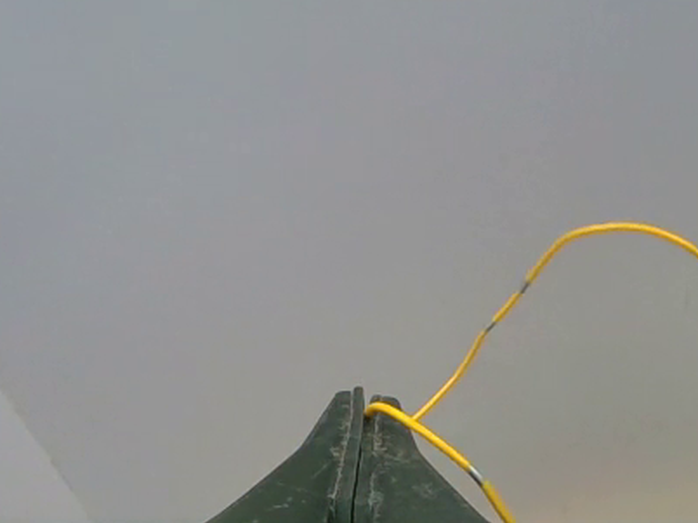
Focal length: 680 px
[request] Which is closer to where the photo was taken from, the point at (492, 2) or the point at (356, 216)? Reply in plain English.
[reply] The point at (492, 2), I think.
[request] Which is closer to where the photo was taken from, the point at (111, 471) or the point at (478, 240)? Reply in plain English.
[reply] The point at (478, 240), I think.
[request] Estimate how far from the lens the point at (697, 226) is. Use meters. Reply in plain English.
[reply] The depth is 0.57 m.
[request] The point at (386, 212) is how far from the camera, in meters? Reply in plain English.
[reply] It's 0.58 m away.
